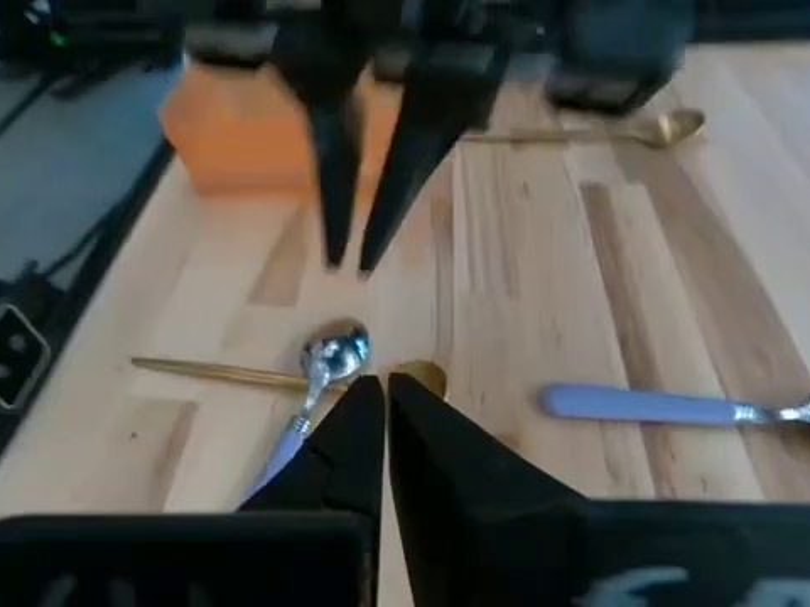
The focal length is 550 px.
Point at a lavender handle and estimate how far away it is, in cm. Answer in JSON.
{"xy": [584, 402], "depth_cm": 26.8}
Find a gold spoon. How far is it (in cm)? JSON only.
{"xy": [660, 132], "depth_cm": 40.9}
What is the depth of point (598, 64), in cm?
16.4
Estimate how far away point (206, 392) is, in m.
0.30
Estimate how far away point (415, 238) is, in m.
0.37
